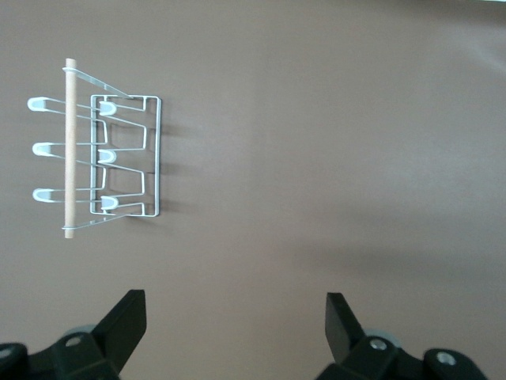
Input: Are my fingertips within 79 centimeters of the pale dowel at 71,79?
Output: Yes.
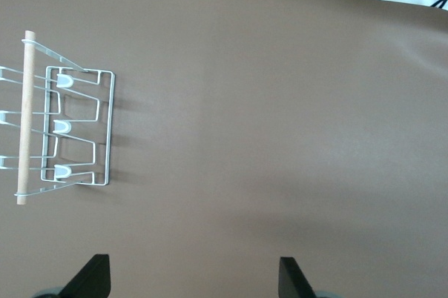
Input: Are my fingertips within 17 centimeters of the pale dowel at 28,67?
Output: No.
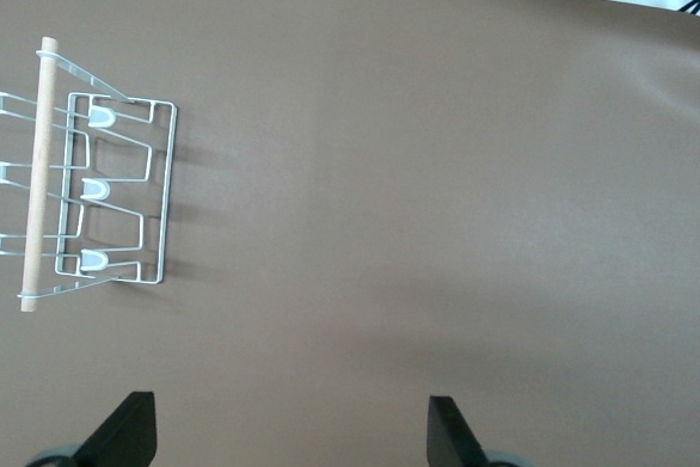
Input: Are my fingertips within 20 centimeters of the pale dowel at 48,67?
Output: No.
